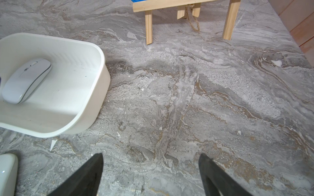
The forward distance from the fingertips along the gripper's pointing direction to the white mouse at pixel <25, 79> is 16.2 centimetres.
Viewed through the wrist-mounted camera, the white mouse at pixel <25, 79> is displaced vertically from the gripper's boresight by 1.3 centimetres up.
Compared with the jaws, the white mouse at pixel <25, 79> is off to the left.
